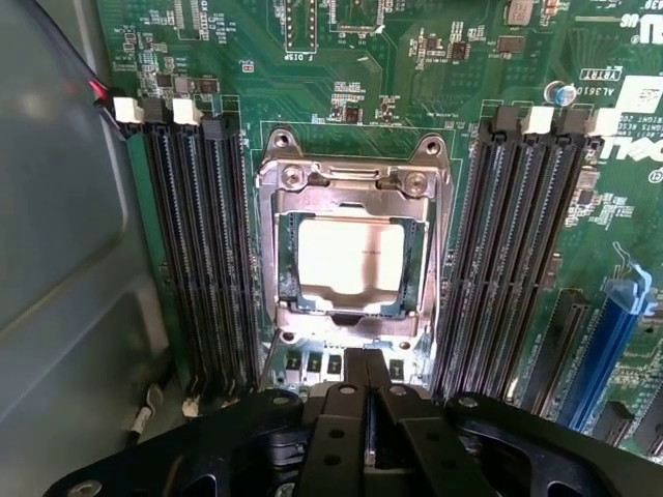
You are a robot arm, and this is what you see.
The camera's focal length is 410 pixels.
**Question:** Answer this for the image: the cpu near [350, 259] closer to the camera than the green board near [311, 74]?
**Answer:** No

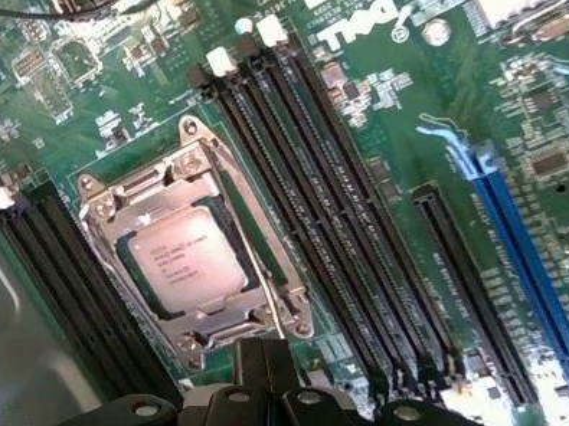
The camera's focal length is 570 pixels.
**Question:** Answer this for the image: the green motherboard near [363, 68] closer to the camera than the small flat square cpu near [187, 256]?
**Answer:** Yes

